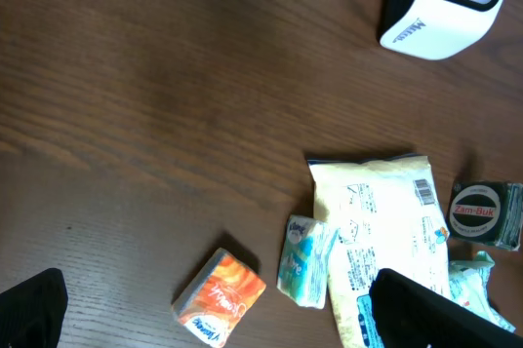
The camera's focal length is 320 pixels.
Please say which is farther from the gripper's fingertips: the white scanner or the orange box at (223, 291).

white scanner

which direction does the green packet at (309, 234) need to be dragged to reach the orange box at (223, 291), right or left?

left

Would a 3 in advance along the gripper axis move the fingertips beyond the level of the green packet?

no

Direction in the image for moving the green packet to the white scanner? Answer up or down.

up

